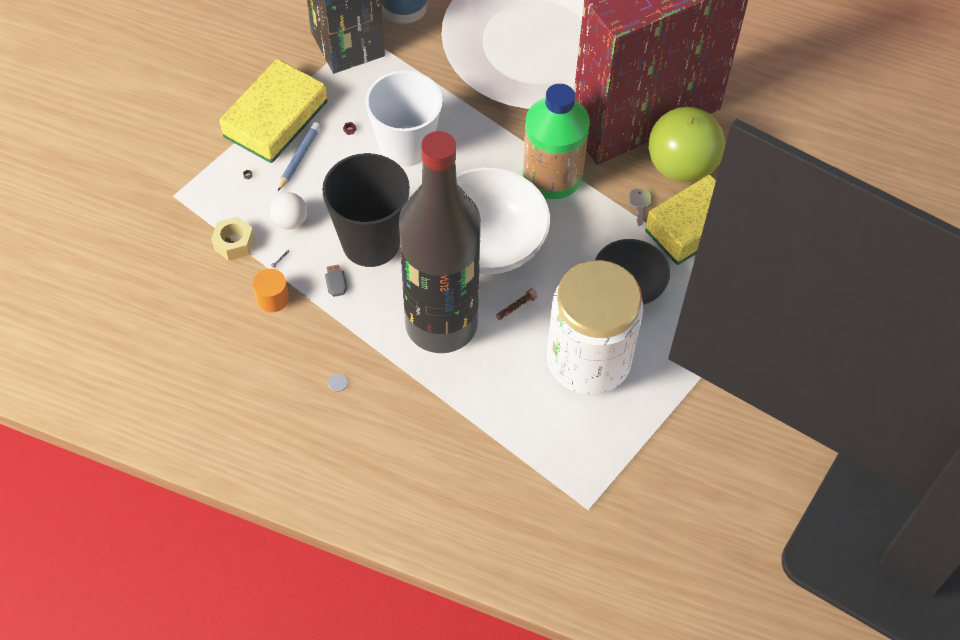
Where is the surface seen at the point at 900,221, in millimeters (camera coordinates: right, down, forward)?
(296, -69, 1007)

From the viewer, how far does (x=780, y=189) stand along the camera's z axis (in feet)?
3.46

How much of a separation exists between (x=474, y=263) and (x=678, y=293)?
266mm

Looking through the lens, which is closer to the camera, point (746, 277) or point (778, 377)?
point (746, 277)

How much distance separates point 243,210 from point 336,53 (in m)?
0.22

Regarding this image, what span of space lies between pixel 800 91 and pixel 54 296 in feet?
2.83

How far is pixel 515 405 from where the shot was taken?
1.44 m

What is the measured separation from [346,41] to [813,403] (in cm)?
69.1

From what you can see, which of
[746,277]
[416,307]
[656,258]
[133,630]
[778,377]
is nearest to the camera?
[746,277]

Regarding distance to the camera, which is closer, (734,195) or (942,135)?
(734,195)

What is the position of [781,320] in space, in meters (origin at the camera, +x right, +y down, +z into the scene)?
(0.249, 0.000, 1.183)

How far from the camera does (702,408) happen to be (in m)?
1.44

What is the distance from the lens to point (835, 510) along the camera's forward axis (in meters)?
1.38

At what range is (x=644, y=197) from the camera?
1.57 meters

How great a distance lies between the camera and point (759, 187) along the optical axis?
1.07 metres

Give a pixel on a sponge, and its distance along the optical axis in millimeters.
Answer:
[273,110], 1585 millimeters

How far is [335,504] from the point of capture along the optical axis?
4.544 feet

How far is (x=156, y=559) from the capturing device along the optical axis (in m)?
2.03
